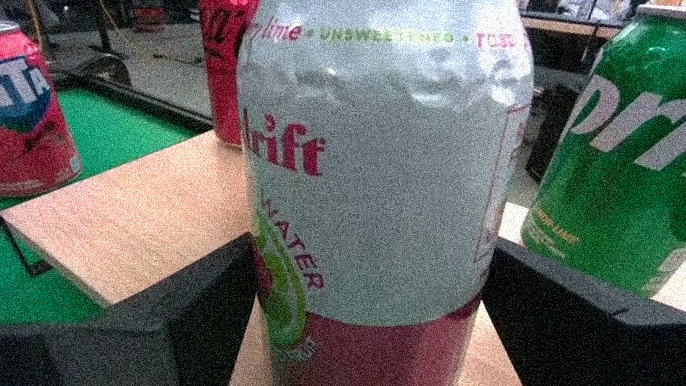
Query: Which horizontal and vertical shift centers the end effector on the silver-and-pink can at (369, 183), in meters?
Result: 0.006 m to the left; 0.036 m up.
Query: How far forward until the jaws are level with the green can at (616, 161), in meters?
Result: About 0.037 m.
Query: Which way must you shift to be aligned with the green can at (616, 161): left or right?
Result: Right.
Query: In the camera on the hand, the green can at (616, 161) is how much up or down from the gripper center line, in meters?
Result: 0.019 m up.
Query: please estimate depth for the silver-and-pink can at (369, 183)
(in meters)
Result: About 0.061 m.
